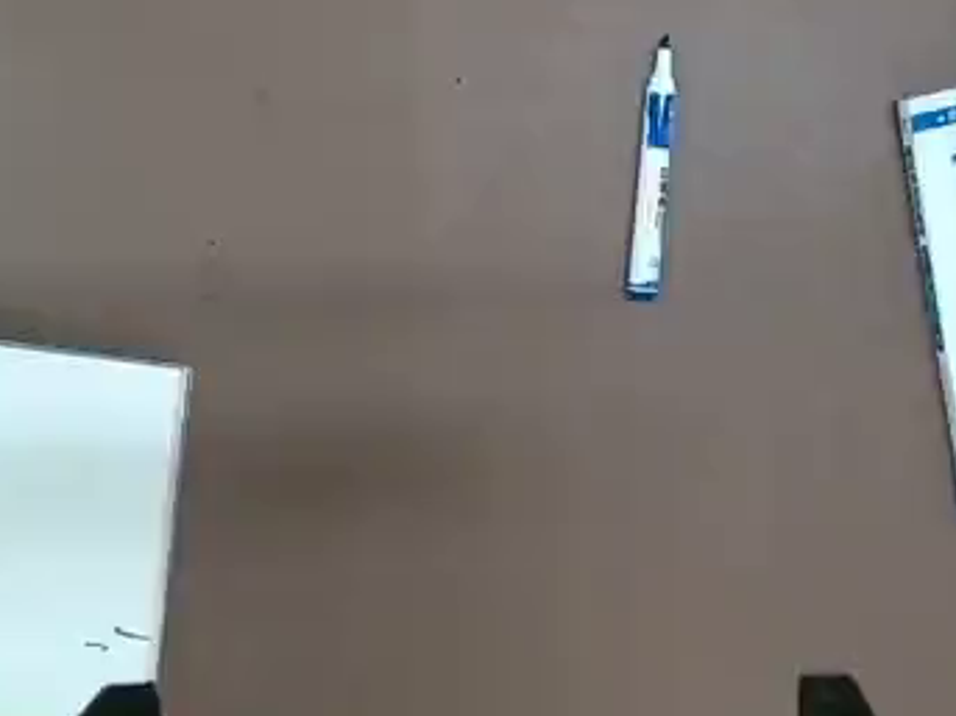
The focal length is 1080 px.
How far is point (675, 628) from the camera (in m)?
0.60
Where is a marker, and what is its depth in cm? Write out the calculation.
Pixel: (661, 90)
Edges: (641, 300), (665, 36)
Size in the image = sqrt((665 - 641)^2 + (300 - 36)^2) = 265 px
True size ≈ 13.7 cm
Distance = focal length * true size / size in the image = 1080 * 13.7 / 265 = 55.8 cm
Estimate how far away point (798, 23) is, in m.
0.56
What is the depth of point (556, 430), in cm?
58.6
